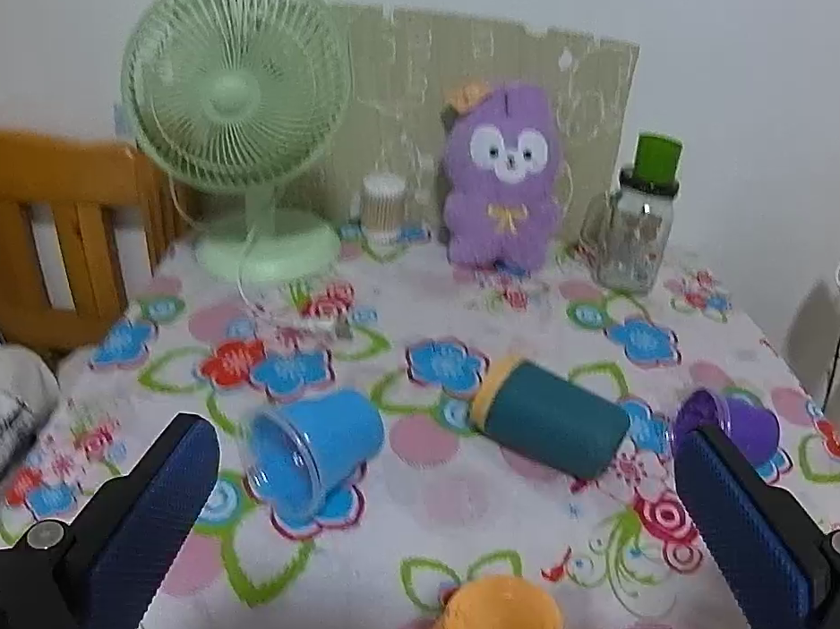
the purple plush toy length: 21 cm
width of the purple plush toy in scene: 13 cm
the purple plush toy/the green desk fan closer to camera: The green desk fan
